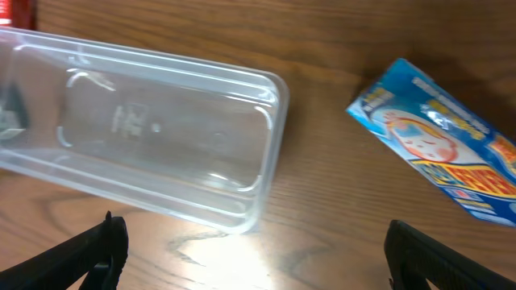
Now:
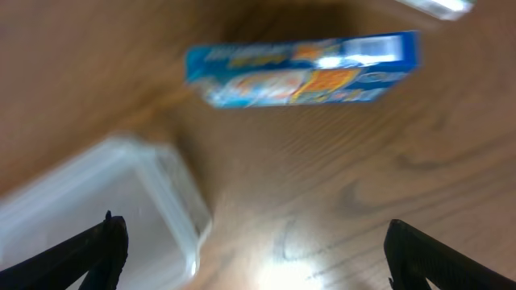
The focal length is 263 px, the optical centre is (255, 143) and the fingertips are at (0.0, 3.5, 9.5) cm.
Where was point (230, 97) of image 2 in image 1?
[372, 117]
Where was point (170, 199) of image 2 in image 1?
[271, 157]
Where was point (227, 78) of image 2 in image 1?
[397, 106]
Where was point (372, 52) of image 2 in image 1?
out of view
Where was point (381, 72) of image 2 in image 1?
out of view
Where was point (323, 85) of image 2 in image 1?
[463, 178]
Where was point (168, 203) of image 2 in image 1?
[268, 159]
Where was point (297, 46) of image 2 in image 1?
[499, 137]
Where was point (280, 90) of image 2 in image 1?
[422, 149]
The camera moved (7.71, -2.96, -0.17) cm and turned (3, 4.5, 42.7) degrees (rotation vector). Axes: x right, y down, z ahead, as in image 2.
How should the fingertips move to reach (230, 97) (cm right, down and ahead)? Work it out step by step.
In image 1: (372, 117)
Lens distortion: small
Corrected for the turn = (372, 117) rotated by (-3, -4.5, -42.7) degrees = (307, 68)
Shift in x = 307 - 230 = 77 px
Pixels from centre = 307 - 255 = 52 px
Depth = (focal length * move right - pixels from centre * move ahead) / shift = (263 * 7.71 - 52 * (-0.17)) / 77 = (2027.73 - (-8.84)) / 77 = 2036.57 / 77 = 26.4 cm
Right of the camera = (x - centre x) * depth / focal length = (230 - 255) * 26.4 / 263 = -2.5 cm
Down from the camera = (y - centre y) * depth / focal length = (97 - 143) * 26.4 / 263 = -4.6 cm
From the fingertips = (right, down, depth) - fingertips = (-2.5, -4.6, 26.4) - (0.0, 3.5, 9.5) = (-2.5, -8.1, 16.9) cm
Between the fingers? no
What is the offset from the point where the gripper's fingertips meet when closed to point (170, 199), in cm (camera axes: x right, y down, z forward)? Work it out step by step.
In image 1: (271, 157)
Lens distortion: small
Corrected for the turn = (271, 157) rotated by (-3, -4.5, -42.7) degrees = (262, 162)
Shift in x = 262 - 170 = 92 px
Pixels from centre = 262 - 255 = 7 px
Depth = (focal length * move right - pixels from centre * move ahead) / shift = (263 * 7.71 - 7 * (-0.17)) / 92 = (2027.73 - (-1.19)) / 92 = 2028.92 / 92 = 22.1 cm
Right of the camera = (x - centre x) * depth / focal length = (170 - 255) * 22.1 / 263 = -7.1 cm
Down from the camera = (y - centre y) * depth / focal length = (199 - 143) * 22.1 / 263 = 4.7 cm
From the fingertips = (right, down, depth) - fingertips = (-7.1, 4.7, 22.1) - (0.0, 3.5, 9.5) = (-7.1, 1.2, 12.6) cm
Between the fingers? no
